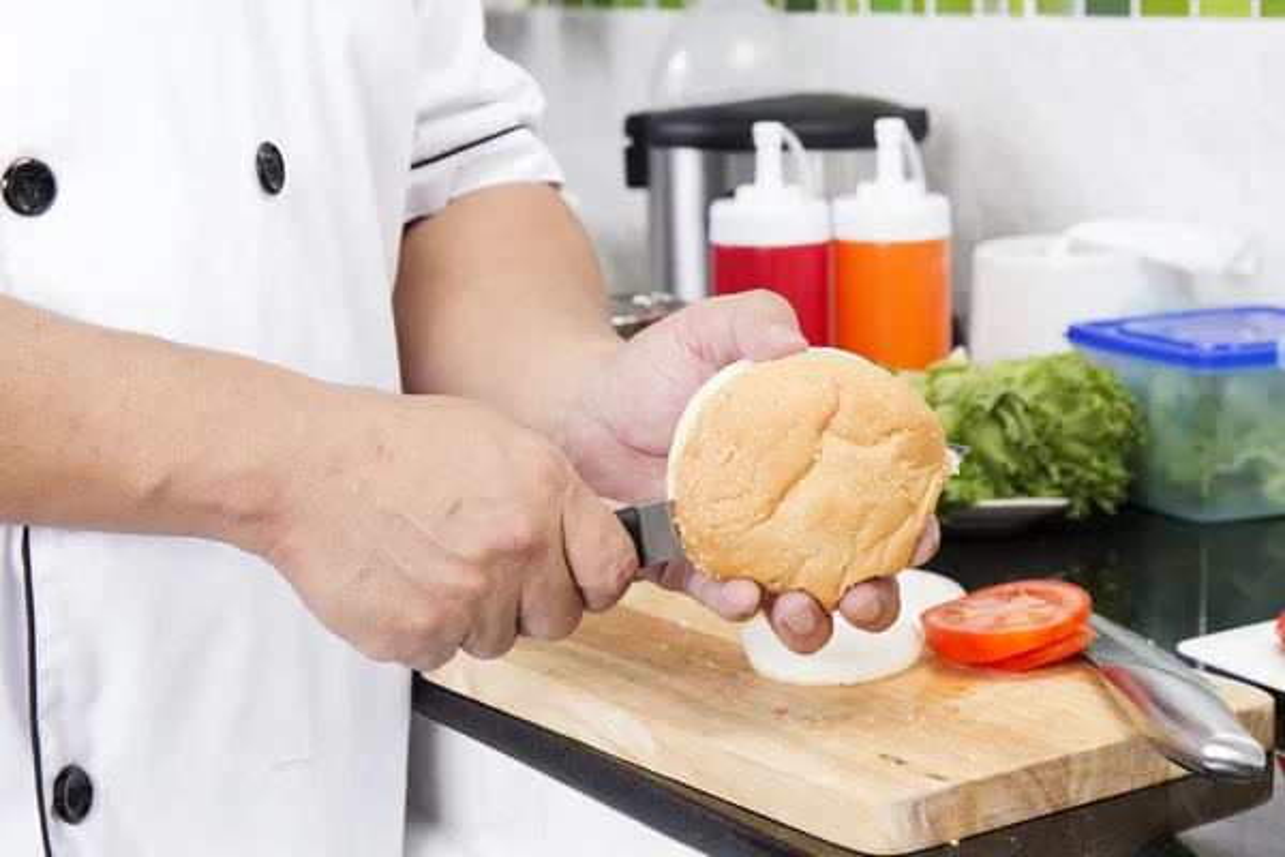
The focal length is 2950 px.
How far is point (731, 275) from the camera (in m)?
1.689
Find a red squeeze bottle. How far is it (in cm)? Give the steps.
Pixel: (776, 238)
Opposite edges: (754, 125), (808, 343)
Span in the image = sqrt((808 - 754)^2 + (343 - 125)^2) = 225 px
Physical span: about 12.8 cm
Depth = focal length * physical span / span in the image = 2950 * 12.8 / 225 = 167.8 cm
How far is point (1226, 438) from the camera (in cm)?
148.3
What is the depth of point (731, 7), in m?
1.944
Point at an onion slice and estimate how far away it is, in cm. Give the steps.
Pixel: (853, 641)
Opposite edges: (757, 671), (964, 592)
Span in the image = sqrt((964 - 757)^2 + (671 - 592)^2) = 222 px
Physical span: about 9.4 cm
Depth = focal length * physical span / span in the image = 2950 * 9.4 / 222 = 124.9 cm
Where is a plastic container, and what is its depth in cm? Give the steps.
Pixel: (894, 260)
Opposite edges: (892, 118), (896, 367)
Span in the image = sqrt((896 - 892)^2 + (367 - 118)^2) = 249 px
Physical span: about 14.1 cm
Depth = focal length * physical span / span in the image = 2950 * 14.1 / 249 = 167.0 cm
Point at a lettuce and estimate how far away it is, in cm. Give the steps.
Pixel: (1035, 429)
Opposite edges: (900, 373), (1131, 450)
Span in the image = sqrt((1131 - 900)^2 + (450 - 373)^2) = 243 px
Physical span: about 12.4 cm
Depth = focal length * physical span / span in the image = 2950 * 12.4 / 243 = 150.5 cm
